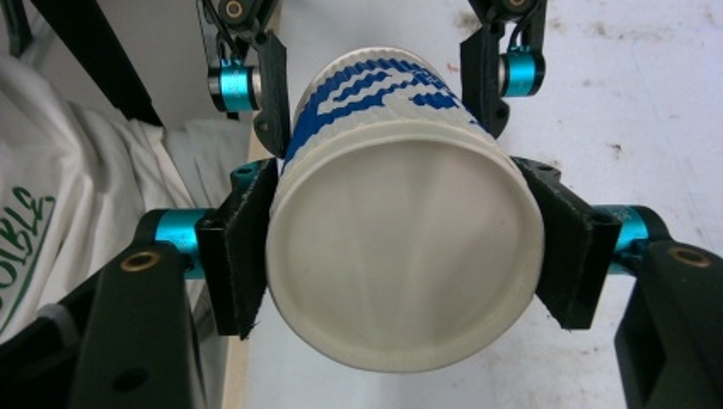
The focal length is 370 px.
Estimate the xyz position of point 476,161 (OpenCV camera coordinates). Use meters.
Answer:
(0.023, -0.008, 0.074)

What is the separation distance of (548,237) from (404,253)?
0.033m

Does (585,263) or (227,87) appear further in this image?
(227,87)

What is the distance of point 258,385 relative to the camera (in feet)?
0.691

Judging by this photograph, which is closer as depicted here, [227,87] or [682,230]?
[227,87]

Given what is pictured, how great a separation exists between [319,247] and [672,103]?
0.337 meters

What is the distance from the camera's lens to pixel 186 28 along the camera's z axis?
1139 millimetres

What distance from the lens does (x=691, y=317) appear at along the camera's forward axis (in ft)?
0.182

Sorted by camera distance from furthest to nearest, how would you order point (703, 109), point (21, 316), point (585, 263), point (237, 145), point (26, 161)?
1. point (237, 145)
2. point (703, 109)
3. point (26, 161)
4. point (21, 316)
5. point (585, 263)

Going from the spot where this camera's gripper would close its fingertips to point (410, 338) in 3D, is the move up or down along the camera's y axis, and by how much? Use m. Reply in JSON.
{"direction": "down", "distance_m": 0.026}

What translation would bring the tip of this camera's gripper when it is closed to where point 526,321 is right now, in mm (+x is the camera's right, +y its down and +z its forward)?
(90, 64, 110)

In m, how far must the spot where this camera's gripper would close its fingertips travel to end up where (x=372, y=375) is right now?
0.136

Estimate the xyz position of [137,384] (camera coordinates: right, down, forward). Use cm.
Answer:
(-2.9, 2.4, 4.8)

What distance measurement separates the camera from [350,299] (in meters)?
0.086

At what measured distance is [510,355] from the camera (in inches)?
8.48

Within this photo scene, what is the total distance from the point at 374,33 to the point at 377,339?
11.53 inches

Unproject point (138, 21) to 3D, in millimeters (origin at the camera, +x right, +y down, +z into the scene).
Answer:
(-693, -568, 1143)

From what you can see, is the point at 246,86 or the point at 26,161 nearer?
the point at 246,86

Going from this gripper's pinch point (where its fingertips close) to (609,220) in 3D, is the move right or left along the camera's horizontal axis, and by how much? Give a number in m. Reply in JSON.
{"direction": "right", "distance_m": 0.040}

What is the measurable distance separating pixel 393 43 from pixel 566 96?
0.481 ft

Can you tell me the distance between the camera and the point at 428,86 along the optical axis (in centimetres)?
9.1

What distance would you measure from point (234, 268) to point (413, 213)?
1.52 inches

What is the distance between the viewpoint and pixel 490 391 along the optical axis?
208 mm

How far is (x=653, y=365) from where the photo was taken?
6.4cm

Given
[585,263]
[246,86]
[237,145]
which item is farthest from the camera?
[237,145]

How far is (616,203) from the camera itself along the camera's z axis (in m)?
0.253

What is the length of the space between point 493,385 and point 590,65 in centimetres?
26.3
